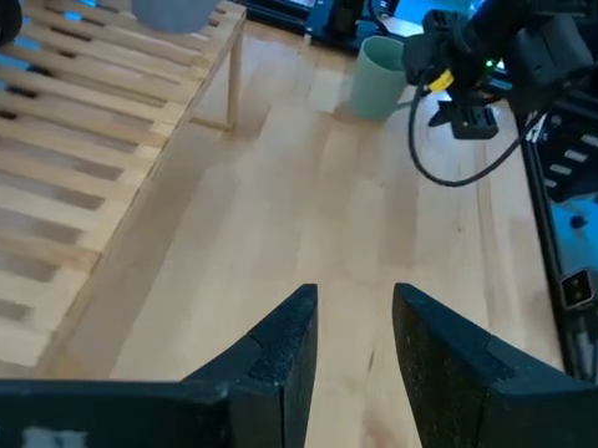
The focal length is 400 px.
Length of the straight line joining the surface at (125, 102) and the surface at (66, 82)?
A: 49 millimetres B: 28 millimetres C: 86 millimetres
A
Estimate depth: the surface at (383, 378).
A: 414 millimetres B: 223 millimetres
A
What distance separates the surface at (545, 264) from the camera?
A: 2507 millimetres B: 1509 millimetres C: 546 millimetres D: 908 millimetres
C
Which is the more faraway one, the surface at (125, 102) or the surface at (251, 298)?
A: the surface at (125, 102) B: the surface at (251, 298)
B
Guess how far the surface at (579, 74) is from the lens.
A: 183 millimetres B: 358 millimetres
B
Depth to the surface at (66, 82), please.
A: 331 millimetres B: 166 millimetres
A
